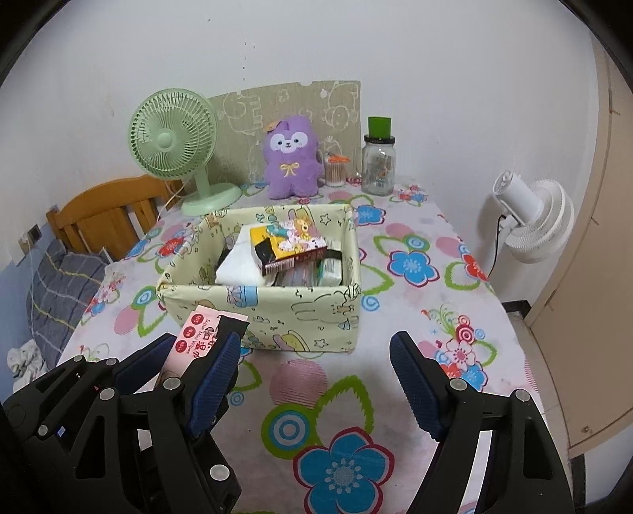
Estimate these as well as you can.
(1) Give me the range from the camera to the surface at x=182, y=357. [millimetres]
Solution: about 122 mm
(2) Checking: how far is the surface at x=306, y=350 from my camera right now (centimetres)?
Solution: about 24.5 cm
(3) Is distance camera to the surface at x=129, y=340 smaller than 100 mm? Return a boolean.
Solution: false
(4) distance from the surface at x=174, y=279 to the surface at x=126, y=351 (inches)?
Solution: about 6.2 in
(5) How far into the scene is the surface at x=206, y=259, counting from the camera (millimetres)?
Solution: about 295 mm
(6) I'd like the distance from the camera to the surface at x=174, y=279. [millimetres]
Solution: about 229 mm
